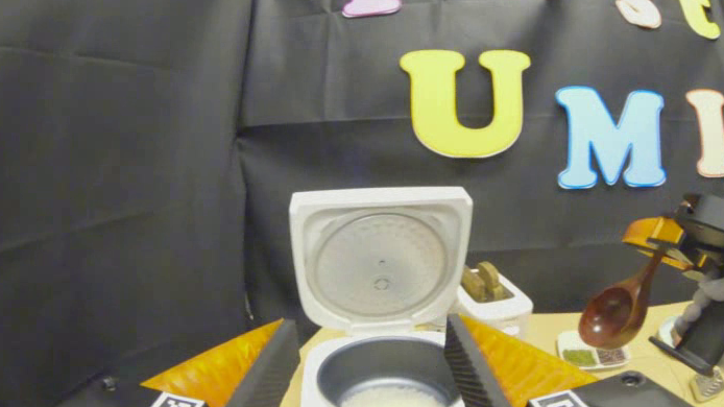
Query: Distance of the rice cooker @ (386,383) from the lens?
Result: Roughly 53.3 cm.
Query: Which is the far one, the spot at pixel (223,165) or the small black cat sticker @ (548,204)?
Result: Small black cat sticker not found.
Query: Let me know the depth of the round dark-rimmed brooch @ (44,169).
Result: No round dark-rimmed brooch visible.
